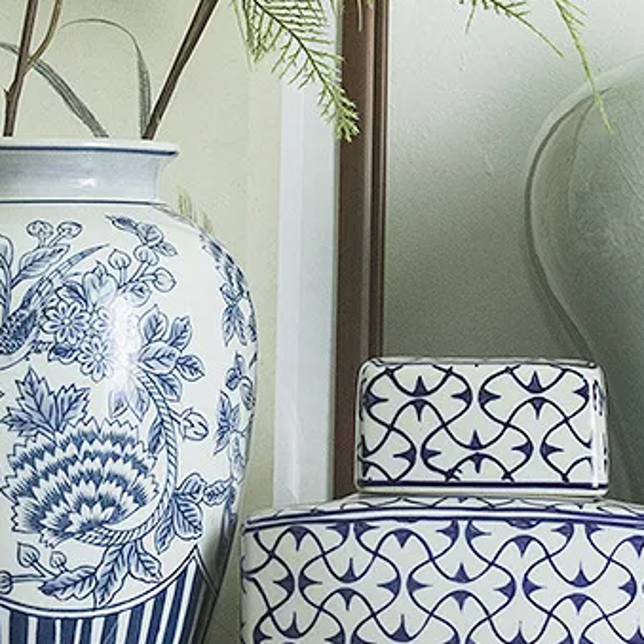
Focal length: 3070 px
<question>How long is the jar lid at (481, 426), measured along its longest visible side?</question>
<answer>roughly 0.12 m</answer>
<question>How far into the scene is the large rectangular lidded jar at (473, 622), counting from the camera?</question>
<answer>roughly 1.43 m</answer>
